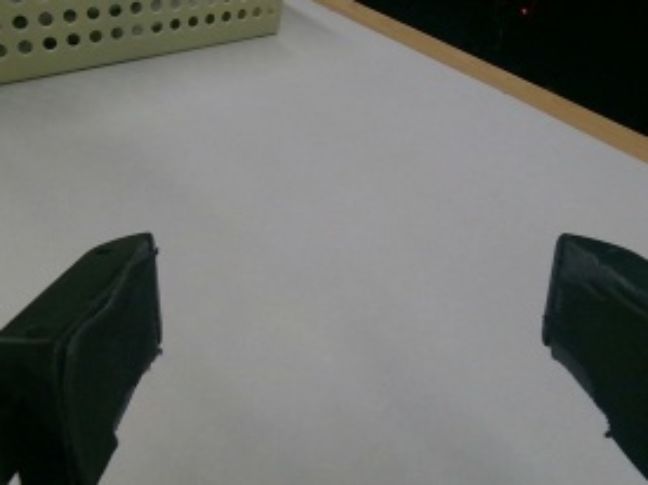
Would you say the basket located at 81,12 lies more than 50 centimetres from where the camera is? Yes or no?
no
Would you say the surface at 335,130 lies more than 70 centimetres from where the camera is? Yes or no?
no
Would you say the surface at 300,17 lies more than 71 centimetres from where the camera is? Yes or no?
no
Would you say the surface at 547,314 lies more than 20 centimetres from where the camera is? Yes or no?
no
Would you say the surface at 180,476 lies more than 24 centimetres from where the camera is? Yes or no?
no
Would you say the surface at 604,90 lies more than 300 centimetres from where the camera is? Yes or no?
no
